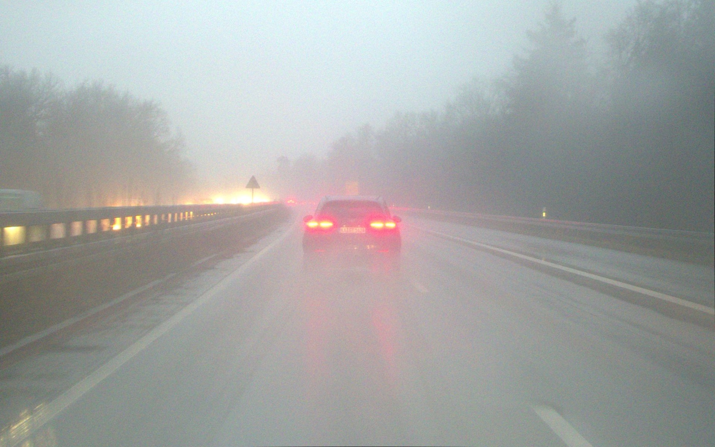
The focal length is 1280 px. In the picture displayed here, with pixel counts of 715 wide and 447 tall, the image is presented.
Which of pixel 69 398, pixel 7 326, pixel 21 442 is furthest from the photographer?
pixel 7 326

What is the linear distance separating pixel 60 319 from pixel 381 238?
9.29 m

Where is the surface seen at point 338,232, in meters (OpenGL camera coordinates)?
(-0.30, -0.24, -22.74)

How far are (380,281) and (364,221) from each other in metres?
1.09

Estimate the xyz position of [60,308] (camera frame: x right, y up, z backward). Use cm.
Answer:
(-325, -99, -1408)

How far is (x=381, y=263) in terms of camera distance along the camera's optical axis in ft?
74.7

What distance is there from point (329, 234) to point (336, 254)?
37 centimetres

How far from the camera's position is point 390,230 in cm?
2265

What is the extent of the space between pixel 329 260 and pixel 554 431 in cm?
1416

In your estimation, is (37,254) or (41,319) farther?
(37,254)

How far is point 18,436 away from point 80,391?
185cm

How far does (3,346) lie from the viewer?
1160 cm

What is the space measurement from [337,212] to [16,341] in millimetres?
10974

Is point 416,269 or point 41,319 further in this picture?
point 416,269

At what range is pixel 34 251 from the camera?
1745cm

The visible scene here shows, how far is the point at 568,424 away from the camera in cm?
872

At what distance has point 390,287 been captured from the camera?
74.3 ft

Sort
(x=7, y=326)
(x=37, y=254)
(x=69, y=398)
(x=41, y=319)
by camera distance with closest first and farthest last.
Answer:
(x=69, y=398) < (x=7, y=326) < (x=41, y=319) < (x=37, y=254)

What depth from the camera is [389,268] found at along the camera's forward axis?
22.6 meters

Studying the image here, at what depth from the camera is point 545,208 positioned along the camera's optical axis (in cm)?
5828

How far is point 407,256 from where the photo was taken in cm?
2282

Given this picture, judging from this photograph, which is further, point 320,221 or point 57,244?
point 320,221

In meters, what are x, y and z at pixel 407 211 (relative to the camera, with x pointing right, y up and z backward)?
(0.94, 0.14, -22.84)
